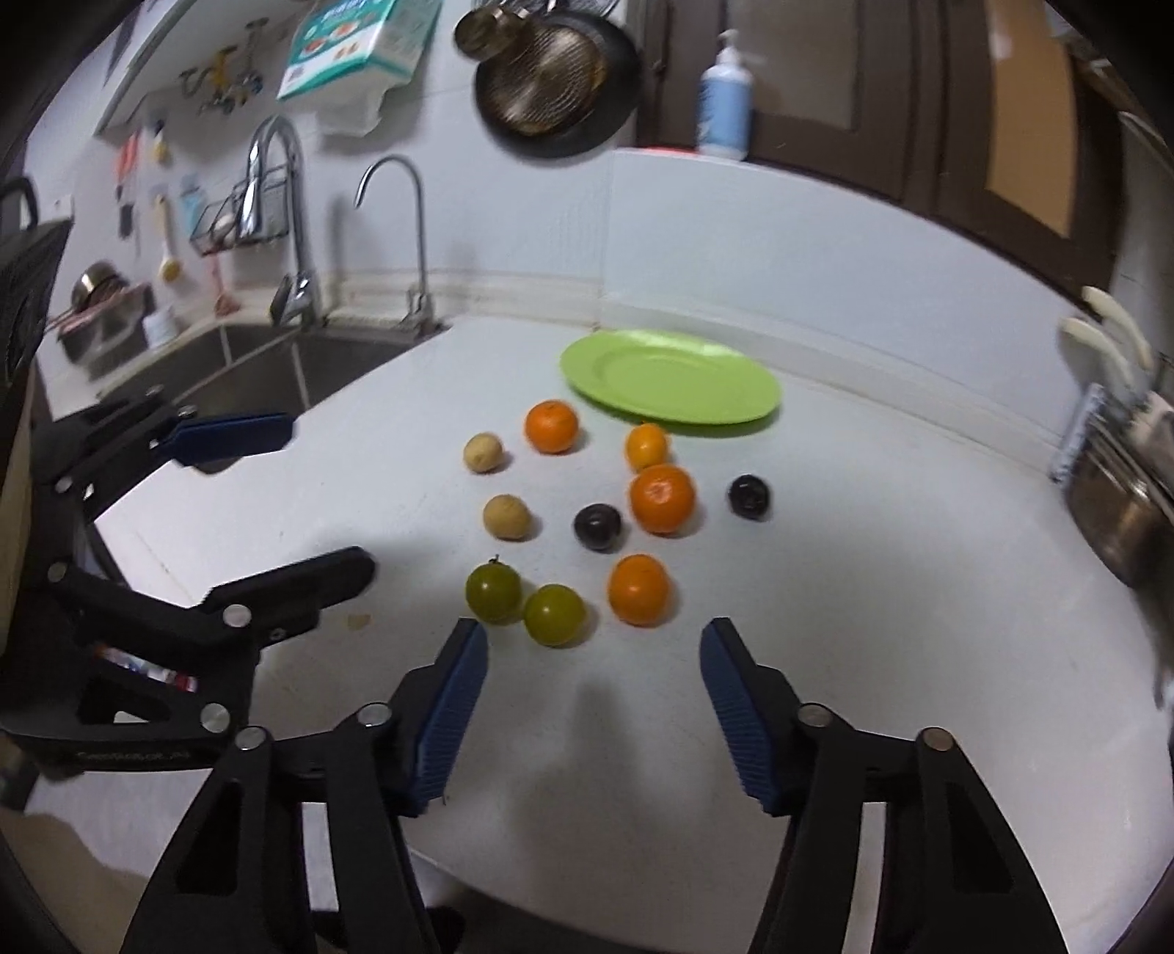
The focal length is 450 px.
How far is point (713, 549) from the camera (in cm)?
26.4
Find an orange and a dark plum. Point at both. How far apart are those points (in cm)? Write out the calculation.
Orange: at (638, 590), depth ≈ 20.7 cm
Dark plum: at (597, 528), depth ≈ 24.5 cm
Difference in the image plane ≈ 3.3 cm
Depth difference = 24.5 - 20.7 = 3.8 cm
Straight-line distance = √(difference in the image plane² + depth difference²) = √(3.3² + 3.8²) = 5.0 cm
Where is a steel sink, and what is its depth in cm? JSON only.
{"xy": [242, 367], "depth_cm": 53.0}
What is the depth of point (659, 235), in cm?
47.3
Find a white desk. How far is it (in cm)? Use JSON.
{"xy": [880, 559], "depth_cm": 26.4}
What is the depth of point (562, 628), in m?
0.20
